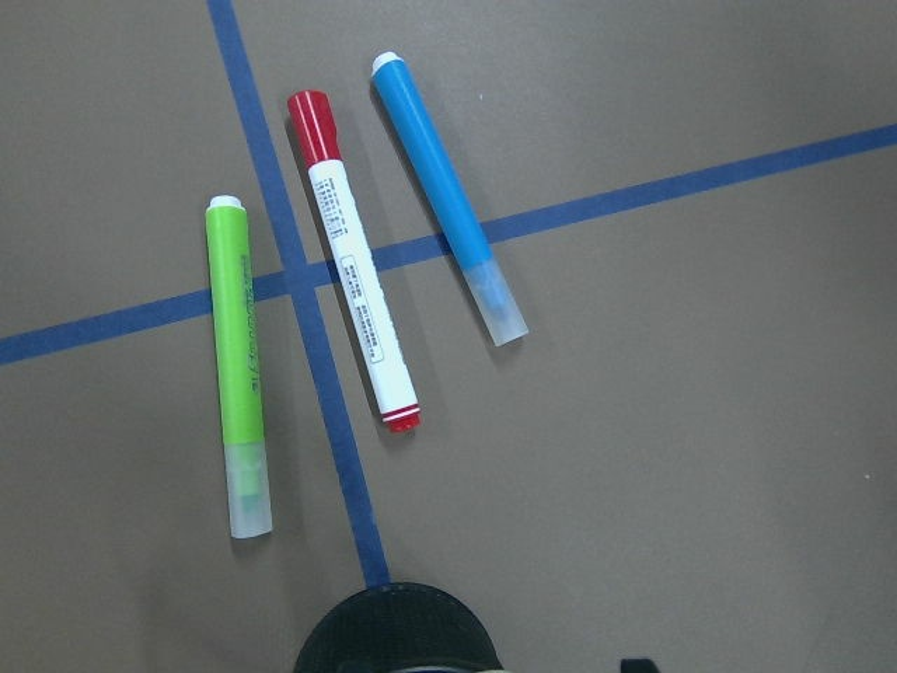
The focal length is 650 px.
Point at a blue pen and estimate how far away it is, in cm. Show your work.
Pixel: (400, 97)
Endpoints: (381, 54), (512, 338)
Apparent span = √((512 − 381)² + (338 − 54)²) = 313 px
Physical span ≈ 13.2 cm
Depth = focal length × physical span / apparent span = 650 × 13.2 / 313 = 27.4 cm
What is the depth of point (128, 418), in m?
0.254
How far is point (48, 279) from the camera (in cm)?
25.5
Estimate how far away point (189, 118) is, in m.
0.271
